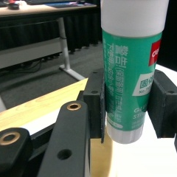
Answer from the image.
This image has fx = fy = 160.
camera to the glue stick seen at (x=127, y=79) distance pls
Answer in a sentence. That's 3.2 inches.
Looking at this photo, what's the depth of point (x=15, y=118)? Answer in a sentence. Its depth is about 15.3 inches.
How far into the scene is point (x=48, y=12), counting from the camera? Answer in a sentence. Point (x=48, y=12) sits about 40.9 inches away.
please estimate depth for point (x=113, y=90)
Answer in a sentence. I'd estimate 3.6 inches.
